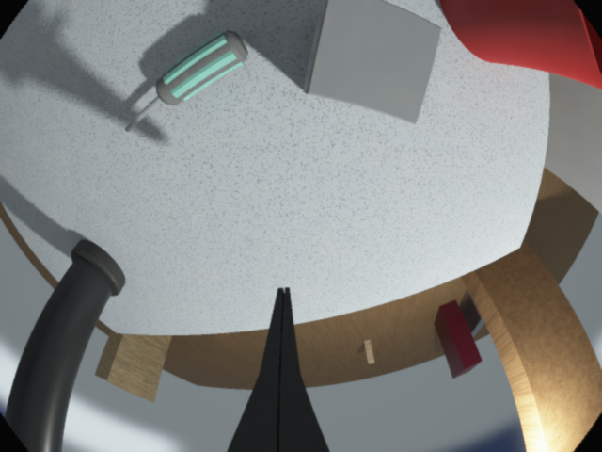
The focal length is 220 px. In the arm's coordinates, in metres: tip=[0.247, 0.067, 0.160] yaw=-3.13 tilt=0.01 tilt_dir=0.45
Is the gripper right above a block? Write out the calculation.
Block: at (372, 56)
Spot straight below the gripper: (287, 219)
Offset right in the image ≈ 0.039 m
Offset up in the image ≈ 0.111 m
Image right, in the arm's axes = (cos(yaw), sin(yaw)) = (cos(-3.13), sin(-3.13)) = (-1.000, -0.012)
Image up, in the arm's axes = (-sin(yaw), cos(yaw)) = (0.012, -1.000)
Move = offset right × image right + offset up × image up = 0.039 × (-1.000, -0.012) + 0.111 × (0.012, -1.000) = (-0.038, -0.111) m
Target = tip + move = (0.247, 0.067) + (-0.038, -0.111) = (0.209, -0.044) m
Distance to move = √((-0.038)² + (-0.111)²) = 0.117 m
Lined up (within 0.02 m)? 0.117 ≥ 0.02, so no
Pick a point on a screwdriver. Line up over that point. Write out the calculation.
Screwdriver: at (197, 71)
Spot straight below the gripper: (287, 219)
Offset right in the image ≈ -0.041 m
Offset up in the image ≈ 0.111 m
Image right, in the arm's axes = (cos(yaw), sin(yaw)) = (cos(-3.13), sin(-3.13)) = (-1.000, -0.012)
Image up, in the arm's axes = (-sin(yaw), cos(yaw)) = (0.012, -1.000)
Move = offset right × image right + offset up × image up = -0.041 × (-1.000, -0.012) + 0.111 × (0.012, -1.000) = (0.042, -0.111) m
Target = tip + move = (0.247, 0.067) + (0.042, -0.111) = (0.289, -0.044) m
Distance to move = √(0.042² + (-0.111)²) = 0.119 m
Lined up already (within 0.02 m)? 0.119 ≥ 0.02, so no
